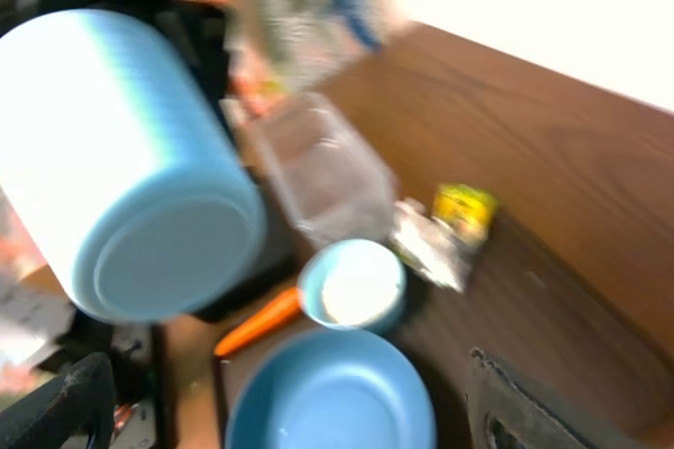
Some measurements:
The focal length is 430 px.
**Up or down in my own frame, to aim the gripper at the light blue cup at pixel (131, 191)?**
For pointing at the light blue cup at pixel (131, 191), the required vertical shift in the gripper frame is up.

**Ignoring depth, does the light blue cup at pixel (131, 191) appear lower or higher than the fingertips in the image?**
The light blue cup at pixel (131, 191) is higher in the image.

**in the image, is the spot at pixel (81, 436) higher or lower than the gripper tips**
The spot at pixel (81, 436) is lower in the image.

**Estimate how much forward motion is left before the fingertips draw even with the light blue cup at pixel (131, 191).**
In the pointing direction, the distance still to close between the jaws and the light blue cup at pixel (131, 191) is 3.0 cm.

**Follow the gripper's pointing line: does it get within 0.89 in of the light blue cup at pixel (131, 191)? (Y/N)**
N

